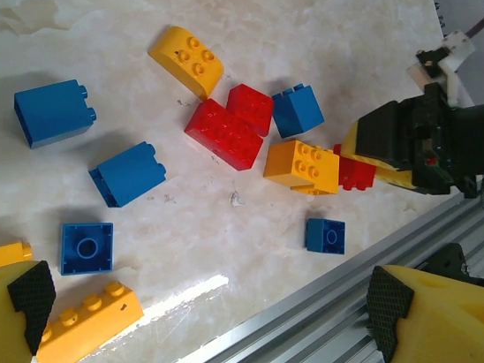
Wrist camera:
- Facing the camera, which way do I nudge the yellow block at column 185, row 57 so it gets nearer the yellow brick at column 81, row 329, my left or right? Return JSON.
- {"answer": "right"}
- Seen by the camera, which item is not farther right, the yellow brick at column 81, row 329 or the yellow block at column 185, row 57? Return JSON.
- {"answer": "the yellow brick"}
